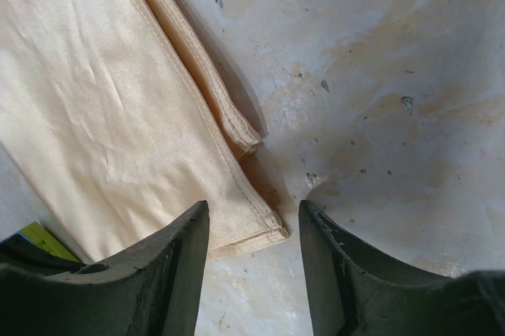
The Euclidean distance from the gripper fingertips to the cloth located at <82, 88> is 14.4 centimeters.
